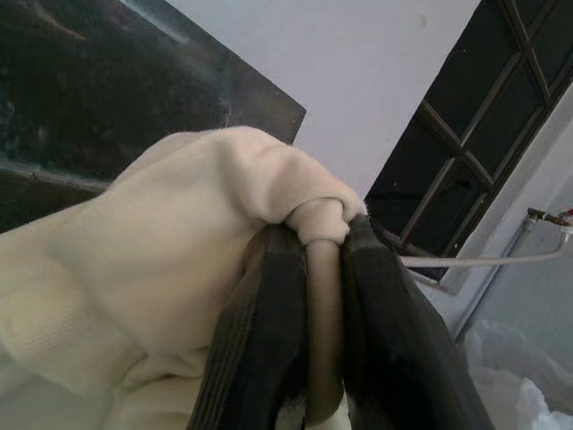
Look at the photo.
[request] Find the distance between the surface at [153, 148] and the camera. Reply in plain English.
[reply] Depth: 9.2 centimeters.
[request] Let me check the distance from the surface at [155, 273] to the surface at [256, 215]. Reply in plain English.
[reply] Around 2.7 centimeters.
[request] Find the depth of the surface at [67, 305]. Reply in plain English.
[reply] Its depth is about 8.3 centimeters.
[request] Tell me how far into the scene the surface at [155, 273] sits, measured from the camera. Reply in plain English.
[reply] Around 8.4 centimeters.
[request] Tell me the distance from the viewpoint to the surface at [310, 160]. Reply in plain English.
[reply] The camera is 8.7 centimeters from the surface at [310, 160].
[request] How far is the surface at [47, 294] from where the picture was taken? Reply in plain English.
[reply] Its depth is about 8.3 centimeters.
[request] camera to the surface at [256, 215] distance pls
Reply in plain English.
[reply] Depth: 8.4 centimeters.
